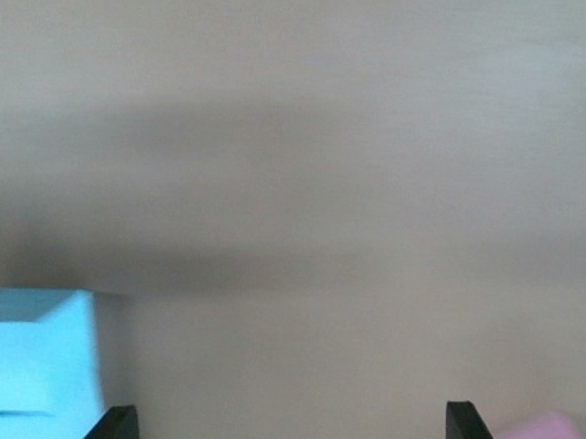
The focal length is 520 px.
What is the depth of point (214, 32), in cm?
32.2
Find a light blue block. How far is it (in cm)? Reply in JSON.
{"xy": [20, 345], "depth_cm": 31.2}
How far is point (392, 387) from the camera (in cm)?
37.4
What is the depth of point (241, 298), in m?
0.36
